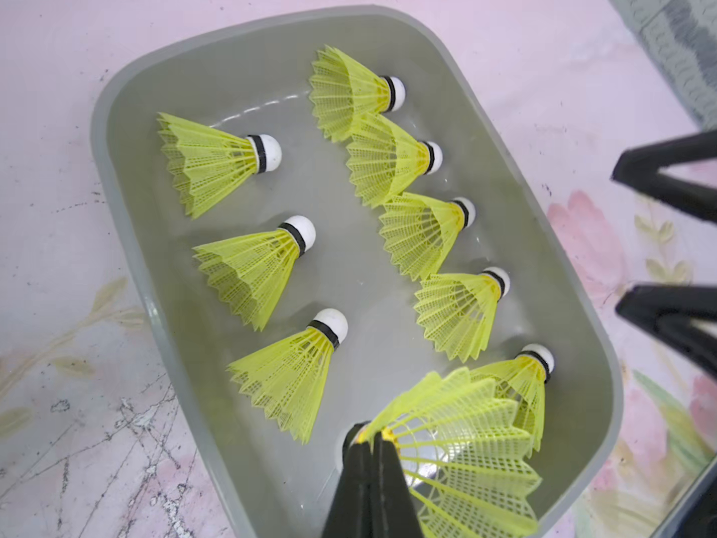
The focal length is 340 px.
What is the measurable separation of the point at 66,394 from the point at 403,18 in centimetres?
34.3

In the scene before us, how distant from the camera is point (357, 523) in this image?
0.218ft

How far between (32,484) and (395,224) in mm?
283

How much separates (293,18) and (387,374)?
254mm

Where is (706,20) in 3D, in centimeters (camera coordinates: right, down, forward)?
(43.7, -29.1, 41.0)

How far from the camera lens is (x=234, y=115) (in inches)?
11.01

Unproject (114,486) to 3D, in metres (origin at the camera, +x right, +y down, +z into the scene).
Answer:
(-0.151, 0.126, 0.214)

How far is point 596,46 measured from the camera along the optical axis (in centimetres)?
39.8

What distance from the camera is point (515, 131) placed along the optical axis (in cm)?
34.3

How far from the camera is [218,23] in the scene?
0.308 m

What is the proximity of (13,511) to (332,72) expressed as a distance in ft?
1.126

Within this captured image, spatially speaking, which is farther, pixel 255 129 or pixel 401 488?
pixel 255 129

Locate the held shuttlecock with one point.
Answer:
(463, 447)

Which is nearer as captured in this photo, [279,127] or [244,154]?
[244,154]

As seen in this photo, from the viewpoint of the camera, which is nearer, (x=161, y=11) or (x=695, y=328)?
(x=695, y=328)

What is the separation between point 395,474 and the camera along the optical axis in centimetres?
8.0

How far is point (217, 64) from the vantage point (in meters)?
0.243

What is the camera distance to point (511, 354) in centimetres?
27.7
